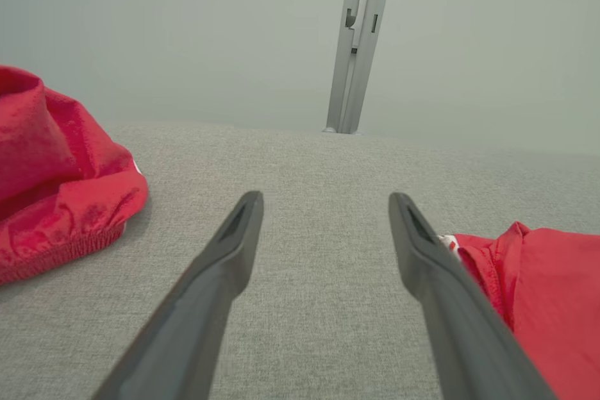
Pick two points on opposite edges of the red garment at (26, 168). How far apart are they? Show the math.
Actual span ~ 12.8 cm
Opposite edges: (26, 72), (26, 277)
Span in pixels = 277 - 72 = 205 px
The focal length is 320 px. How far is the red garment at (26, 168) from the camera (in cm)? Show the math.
Distance = focal length * actual span / span in pixels = 320 * 12.8 / 205 = 20.0 cm
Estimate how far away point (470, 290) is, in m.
0.070
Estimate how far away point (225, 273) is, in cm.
7.6
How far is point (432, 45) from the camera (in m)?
0.688
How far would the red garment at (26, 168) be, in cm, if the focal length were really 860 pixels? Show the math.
Distance = focal length * actual span / span in pixels = 860 * 12.8 / 205 = 53.7 cm
